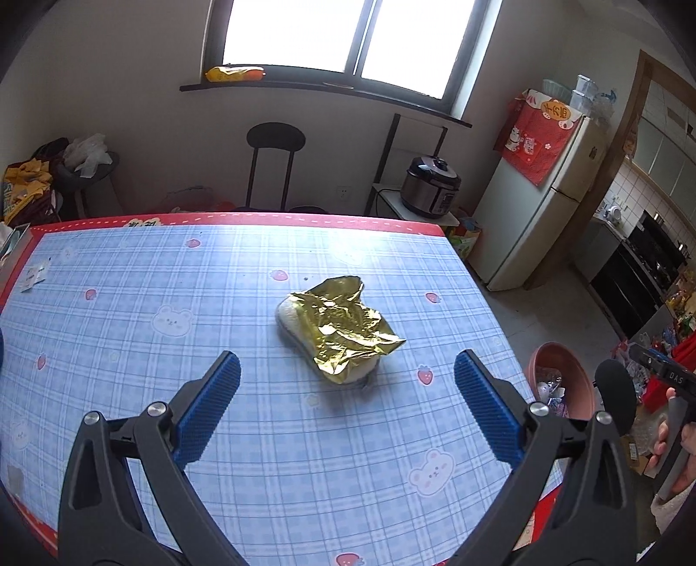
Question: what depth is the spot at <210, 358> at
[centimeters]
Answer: 29.9 cm.

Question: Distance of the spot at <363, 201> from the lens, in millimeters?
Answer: 1569 mm.

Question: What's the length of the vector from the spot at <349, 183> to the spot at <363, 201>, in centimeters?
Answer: 17.3 cm.

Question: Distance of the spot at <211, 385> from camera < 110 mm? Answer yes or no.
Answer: Yes.

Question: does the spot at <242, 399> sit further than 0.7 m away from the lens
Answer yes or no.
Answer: No.

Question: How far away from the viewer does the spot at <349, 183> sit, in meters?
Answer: 1.433 m.

